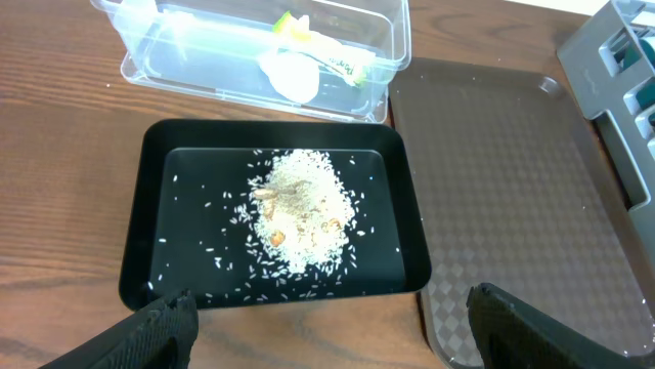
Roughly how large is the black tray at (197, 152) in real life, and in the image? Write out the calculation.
True size ≈ 27.3 cm
Opposite edges: (132, 215), (417, 210)
Size in the image = √((417 − 132)² + (215 − 210)²) = 285 px
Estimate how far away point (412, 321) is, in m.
0.331
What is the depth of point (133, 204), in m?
0.290
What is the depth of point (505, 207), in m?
0.409
